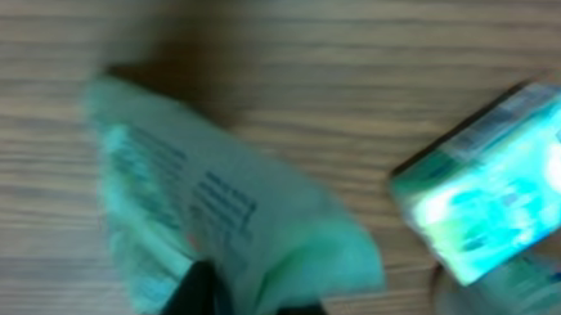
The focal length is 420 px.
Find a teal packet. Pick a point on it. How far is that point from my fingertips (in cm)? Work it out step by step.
Where the fingertips would meet: pixel (256, 285), depth: about 9.5 cm
Teal packet: pixel (508, 178), depth: about 15.7 cm
Ahead = object depth - fingertip depth = 15.7 - 9.5 = 6.2 cm
Right of the fingertips: about 9.6 cm
Down from the fingertips: about -1.7 cm
Distance = sqrt(ahead^2 + right^2 + down^2) = sqrt(6.2^2 + 9.6^2 + (-1.7)^2) = 11.6 cm
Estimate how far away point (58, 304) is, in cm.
19.0
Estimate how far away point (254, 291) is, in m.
0.071
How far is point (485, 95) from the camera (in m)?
0.177
